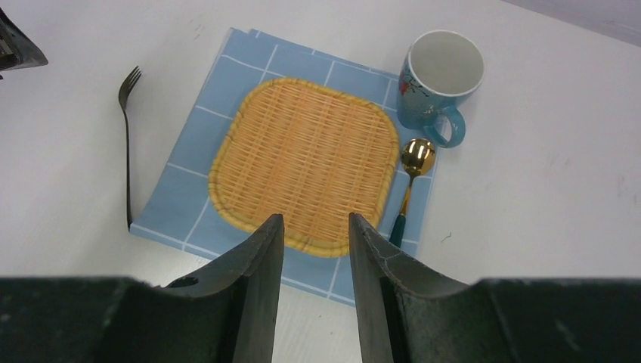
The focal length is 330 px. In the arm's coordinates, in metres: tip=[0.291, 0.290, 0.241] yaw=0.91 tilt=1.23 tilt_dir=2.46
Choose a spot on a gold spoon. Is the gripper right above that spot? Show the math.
Gold spoon: at (412, 170)
Going straight down, the gripper lands at: (309, 266)
Error right in the picture: about 0.124 m
Error up in the picture: about 0.113 m
Picture right, in the arm's axes = (cos(yaw), sin(yaw)) = (cos(0.91), sin(0.91)) = (0.614, 0.790)
Picture up, in the arm's axes = (-sin(yaw), cos(yaw)) = (-0.790, 0.614)
Move = error right * picture right + error up * picture up = 0.124 * (0.614, 0.790) + 0.113 * (-0.790, 0.614) = (-0.013, 0.167) m
Goal = tip + move = (0.291, 0.290) + (-0.013, 0.167) = (0.278, 0.457) m
Distance to move = sqrt((-0.013)^2 + 0.167^2) = 0.168 m
Lined up (within 0.02 m)? 0.168 >= 0.02, so no
